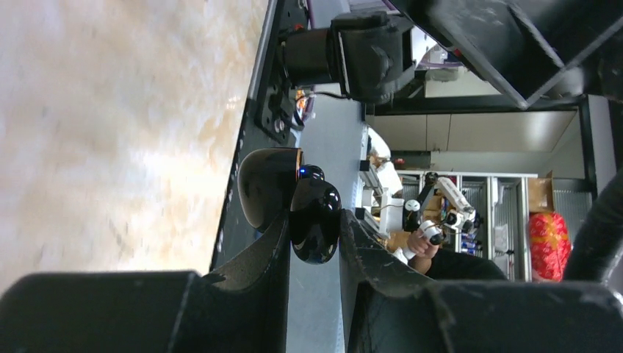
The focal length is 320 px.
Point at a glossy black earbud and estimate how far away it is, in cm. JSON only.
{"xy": [317, 202], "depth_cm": 12.9}
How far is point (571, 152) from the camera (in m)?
3.82
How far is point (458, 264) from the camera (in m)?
1.09
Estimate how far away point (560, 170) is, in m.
3.68
